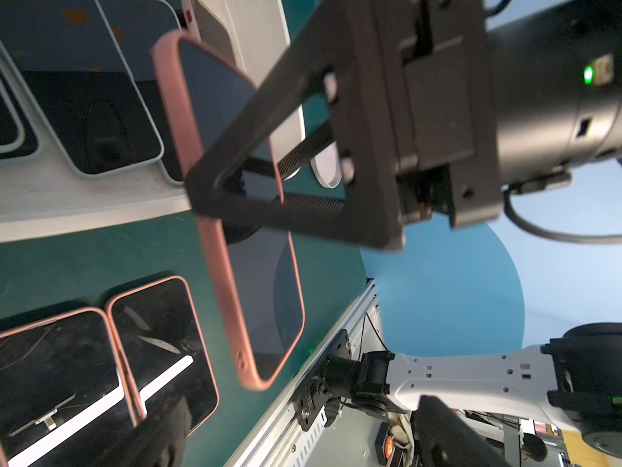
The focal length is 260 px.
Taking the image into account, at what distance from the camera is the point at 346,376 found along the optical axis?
0.433m

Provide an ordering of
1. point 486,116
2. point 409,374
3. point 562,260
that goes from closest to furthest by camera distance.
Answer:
point 486,116 → point 409,374 → point 562,260

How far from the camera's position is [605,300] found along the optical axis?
0.502 m

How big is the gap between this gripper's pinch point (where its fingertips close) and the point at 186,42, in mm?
139

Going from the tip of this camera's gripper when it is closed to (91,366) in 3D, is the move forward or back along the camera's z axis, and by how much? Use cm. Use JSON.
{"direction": "forward", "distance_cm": 10.2}

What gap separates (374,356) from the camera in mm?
421

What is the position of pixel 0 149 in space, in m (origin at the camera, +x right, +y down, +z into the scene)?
(-0.191, -0.049, 0.159)

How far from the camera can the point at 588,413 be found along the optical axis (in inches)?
9.02

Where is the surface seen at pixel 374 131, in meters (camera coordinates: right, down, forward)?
(0.016, -0.024, 0.069)

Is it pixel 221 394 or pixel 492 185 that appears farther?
pixel 221 394

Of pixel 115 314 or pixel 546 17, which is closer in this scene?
pixel 546 17

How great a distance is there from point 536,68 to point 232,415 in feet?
1.236

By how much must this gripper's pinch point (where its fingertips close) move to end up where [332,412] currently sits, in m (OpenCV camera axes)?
(0.043, 0.263, 0.388)

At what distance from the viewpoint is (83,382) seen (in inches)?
7.45

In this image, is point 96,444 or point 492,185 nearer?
point 492,185

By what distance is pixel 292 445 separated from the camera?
38.4 centimetres

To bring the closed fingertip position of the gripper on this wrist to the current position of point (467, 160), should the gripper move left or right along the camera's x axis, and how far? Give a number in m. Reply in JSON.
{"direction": "right", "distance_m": 0.045}

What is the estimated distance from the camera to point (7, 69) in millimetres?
160

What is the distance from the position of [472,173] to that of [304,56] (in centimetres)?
5.7

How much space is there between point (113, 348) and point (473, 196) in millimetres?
267

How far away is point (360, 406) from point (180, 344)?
303 mm

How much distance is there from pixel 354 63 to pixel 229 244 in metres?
0.076

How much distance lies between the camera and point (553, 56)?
0.086 meters

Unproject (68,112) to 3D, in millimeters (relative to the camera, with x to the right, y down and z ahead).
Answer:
(-169, -79, 182)

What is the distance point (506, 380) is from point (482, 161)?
318mm

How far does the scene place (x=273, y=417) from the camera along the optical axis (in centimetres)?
36.0

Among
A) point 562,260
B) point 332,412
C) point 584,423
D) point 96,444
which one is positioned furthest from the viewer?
point 562,260
